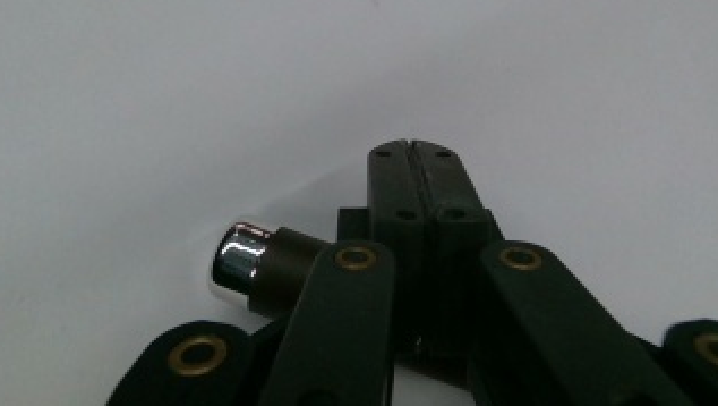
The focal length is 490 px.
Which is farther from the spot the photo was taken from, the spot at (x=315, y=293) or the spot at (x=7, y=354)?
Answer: the spot at (x=7, y=354)
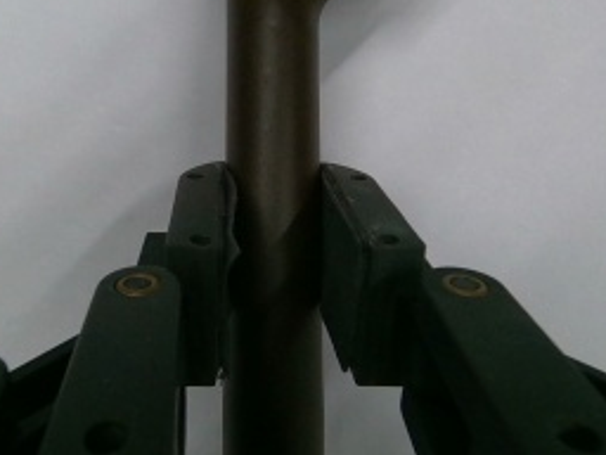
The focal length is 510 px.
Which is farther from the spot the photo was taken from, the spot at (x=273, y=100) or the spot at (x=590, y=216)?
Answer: the spot at (x=590, y=216)
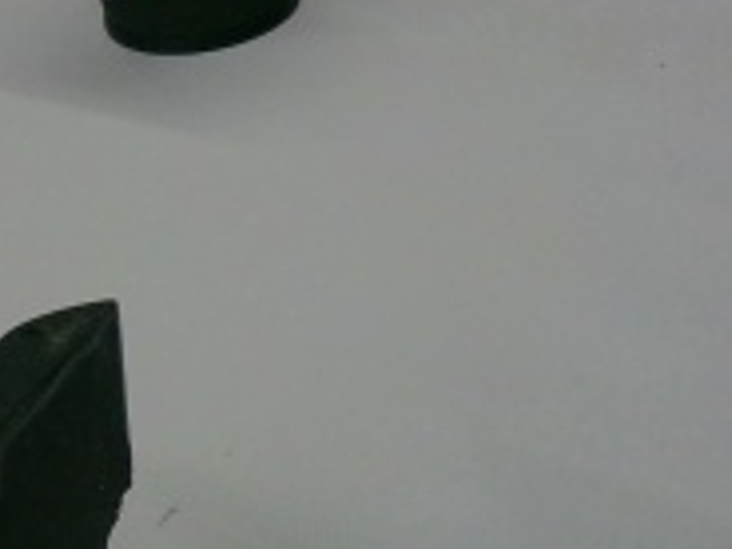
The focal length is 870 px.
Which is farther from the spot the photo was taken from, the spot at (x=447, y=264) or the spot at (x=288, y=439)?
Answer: the spot at (x=447, y=264)
